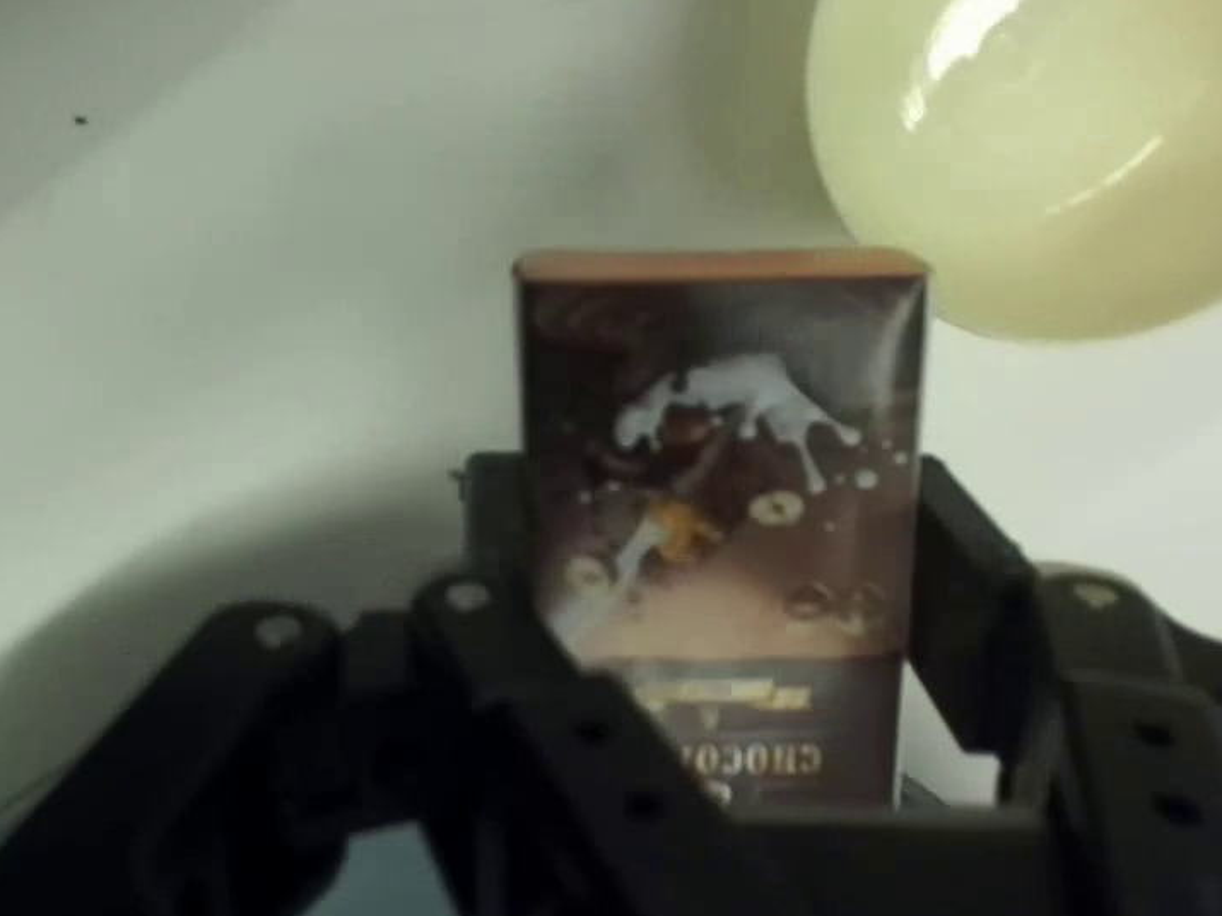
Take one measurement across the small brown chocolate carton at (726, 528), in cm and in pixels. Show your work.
Actual span ≈ 4.6 cm
Edge pixels: (527, 528), (915, 528)
Span in the image = 915 - 527 = 388 px
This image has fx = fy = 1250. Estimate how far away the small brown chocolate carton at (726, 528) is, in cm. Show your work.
Depth = focal length * actual span / span in the image = 1250 * 4.6 / 388 = 14.8 cm
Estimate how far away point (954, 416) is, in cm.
22.3
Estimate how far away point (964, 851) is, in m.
0.093
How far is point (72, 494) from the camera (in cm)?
22.7
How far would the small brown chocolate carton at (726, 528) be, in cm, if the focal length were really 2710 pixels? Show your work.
Depth = focal length * actual span / span in the image = 2710 * 4.6 / 388 = 32.1 cm
